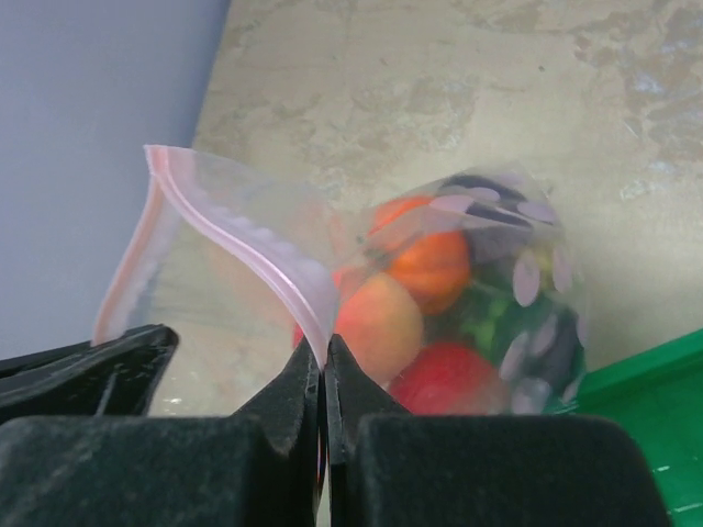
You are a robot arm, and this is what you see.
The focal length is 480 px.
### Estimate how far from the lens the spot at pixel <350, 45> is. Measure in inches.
approximately 21.9 in

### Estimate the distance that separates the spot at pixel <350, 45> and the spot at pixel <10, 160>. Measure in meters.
approximately 0.400 m

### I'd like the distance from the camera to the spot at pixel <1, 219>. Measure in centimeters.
approximately 49.6 cm

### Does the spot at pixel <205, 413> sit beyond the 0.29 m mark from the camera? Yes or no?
yes

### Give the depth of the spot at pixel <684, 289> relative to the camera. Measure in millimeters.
approximately 349 mm

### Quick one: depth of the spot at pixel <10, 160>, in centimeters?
approximately 49.8 cm

